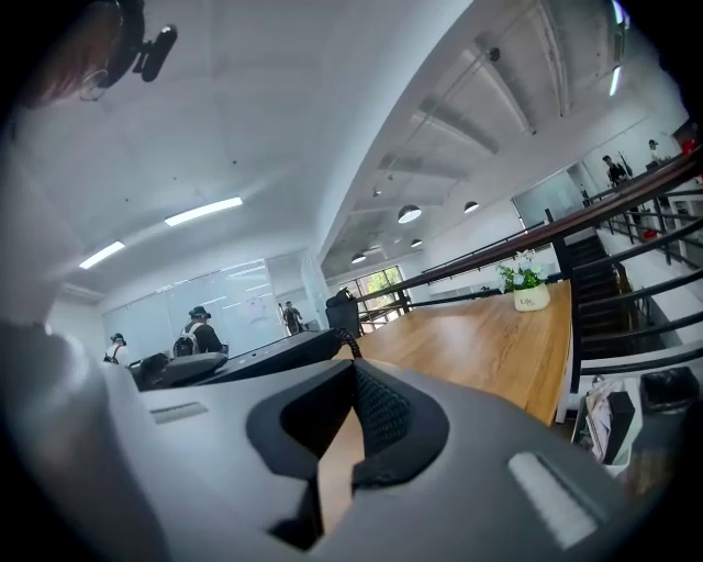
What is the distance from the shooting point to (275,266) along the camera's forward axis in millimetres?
3037

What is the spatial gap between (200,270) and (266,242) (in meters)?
1.285

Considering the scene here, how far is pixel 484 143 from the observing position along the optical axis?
8.264ft

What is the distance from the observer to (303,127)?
5.418 feet

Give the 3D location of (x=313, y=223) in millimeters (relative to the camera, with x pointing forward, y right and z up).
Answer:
(2997, -735, 1013)

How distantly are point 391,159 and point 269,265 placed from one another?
301.0cm

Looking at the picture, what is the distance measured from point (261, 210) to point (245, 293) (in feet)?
4.939

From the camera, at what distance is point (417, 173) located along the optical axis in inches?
127.79

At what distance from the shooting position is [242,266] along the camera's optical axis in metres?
2.628

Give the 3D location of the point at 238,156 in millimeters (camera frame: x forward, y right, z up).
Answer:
(1675, -1511, 1609)

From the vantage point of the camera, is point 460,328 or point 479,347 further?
point 460,328

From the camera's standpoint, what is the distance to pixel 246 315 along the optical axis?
2.529m

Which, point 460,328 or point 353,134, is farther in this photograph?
point 353,134

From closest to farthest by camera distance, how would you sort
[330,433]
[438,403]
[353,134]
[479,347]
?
[438,403], [330,433], [479,347], [353,134]

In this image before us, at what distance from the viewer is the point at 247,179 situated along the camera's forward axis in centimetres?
205.1

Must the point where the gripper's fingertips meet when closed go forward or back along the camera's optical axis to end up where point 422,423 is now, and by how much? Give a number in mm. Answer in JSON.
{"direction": "back", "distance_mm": 59}

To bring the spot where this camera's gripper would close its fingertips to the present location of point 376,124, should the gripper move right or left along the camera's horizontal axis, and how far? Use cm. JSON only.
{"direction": "right", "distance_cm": 16.7}

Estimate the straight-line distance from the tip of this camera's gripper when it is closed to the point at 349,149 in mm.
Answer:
1721

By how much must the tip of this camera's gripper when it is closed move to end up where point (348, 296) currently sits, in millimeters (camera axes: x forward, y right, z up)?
(1724, -41, -159)

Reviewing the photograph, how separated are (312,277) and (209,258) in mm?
1908

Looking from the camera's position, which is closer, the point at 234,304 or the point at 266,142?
the point at 266,142

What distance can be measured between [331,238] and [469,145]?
3.645 meters

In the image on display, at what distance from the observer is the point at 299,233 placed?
3.026 metres

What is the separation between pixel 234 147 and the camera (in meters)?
1.533

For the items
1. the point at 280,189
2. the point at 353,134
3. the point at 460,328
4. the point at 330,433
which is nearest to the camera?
the point at 330,433

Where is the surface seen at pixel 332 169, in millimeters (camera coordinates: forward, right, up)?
(1752, -243, 1263)

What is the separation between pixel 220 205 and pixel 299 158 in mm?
1282
